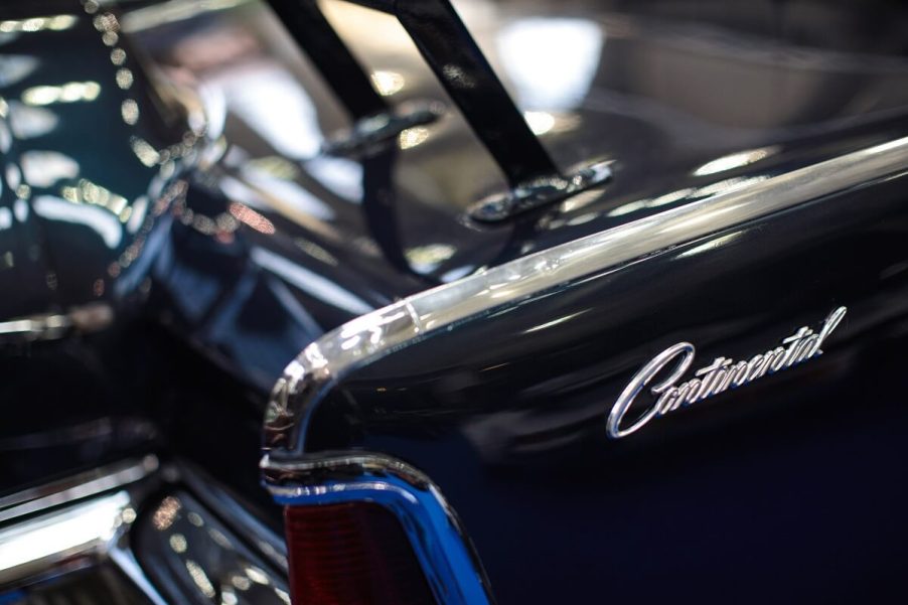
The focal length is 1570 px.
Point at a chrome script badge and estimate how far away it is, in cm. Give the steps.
Position in the image: (711, 375)
Endpoints: (608, 416), (844, 315)
Apparent size = sqrt((844 - 608)^2 + (416 - 315)^2) = 257 px
Real size: about 18.0 cm
Distance from the camera = focal length * real size / apparent size = 1570 * 18.0 / 257 = 110.0 cm
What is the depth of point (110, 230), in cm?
141.6
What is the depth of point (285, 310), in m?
1.231
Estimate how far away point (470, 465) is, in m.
1.067
